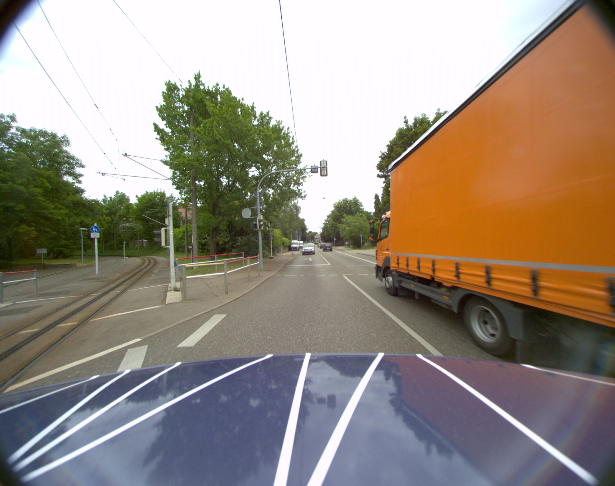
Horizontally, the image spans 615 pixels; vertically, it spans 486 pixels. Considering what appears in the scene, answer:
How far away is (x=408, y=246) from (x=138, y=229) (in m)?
56.9

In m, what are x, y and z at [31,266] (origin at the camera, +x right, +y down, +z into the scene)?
(-25.70, 1.92, 20.02)

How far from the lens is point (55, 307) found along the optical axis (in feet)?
21.9

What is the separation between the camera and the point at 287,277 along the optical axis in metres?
10.7

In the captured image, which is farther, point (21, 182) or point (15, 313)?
point (21, 182)

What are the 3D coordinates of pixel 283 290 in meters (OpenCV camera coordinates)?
(-0.88, 1.59, 7.59)

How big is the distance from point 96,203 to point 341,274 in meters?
29.4

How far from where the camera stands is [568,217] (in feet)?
5.99

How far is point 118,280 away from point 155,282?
12.4 feet

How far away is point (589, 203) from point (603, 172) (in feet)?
0.77

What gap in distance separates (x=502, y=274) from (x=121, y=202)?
78453mm

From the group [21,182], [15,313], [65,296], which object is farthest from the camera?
[21,182]

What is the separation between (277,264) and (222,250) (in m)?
12.5

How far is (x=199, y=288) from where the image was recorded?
803cm

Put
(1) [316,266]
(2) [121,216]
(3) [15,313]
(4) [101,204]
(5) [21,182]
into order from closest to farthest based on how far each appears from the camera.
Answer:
(3) [15,313] → (1) [316,266] → (5) [21,182] → (4) [101,204] → (2) [121,216]

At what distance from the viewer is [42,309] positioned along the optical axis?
6.46 meters

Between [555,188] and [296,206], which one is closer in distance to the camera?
[555,188]

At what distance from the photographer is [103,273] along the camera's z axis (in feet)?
50.7

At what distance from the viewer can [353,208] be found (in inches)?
3048

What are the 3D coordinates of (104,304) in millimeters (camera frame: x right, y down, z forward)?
(-6529, 1878, 6900)

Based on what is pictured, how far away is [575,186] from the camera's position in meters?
1.76

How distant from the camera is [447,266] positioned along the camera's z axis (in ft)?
11.1

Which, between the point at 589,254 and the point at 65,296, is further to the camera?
the point at 65,296
